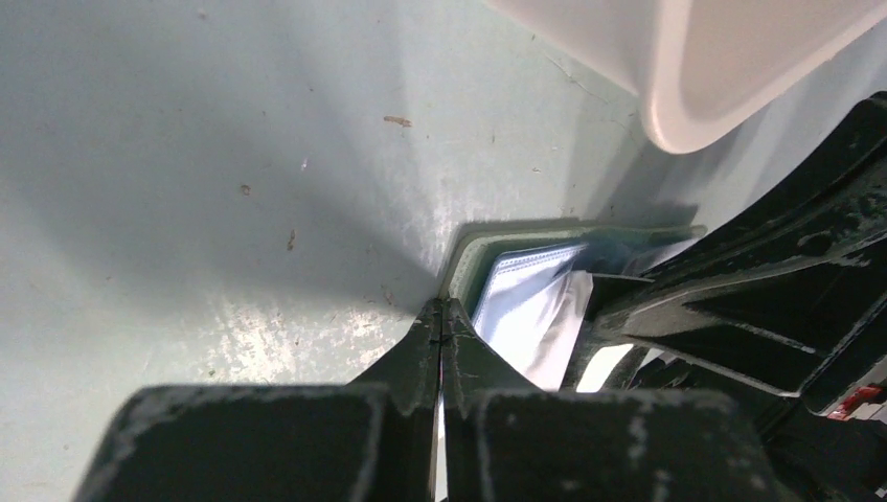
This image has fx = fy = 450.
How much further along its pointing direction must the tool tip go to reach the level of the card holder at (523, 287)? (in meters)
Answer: approx. 0.016 m
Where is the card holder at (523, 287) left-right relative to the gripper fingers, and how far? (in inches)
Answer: right: 1.2 in
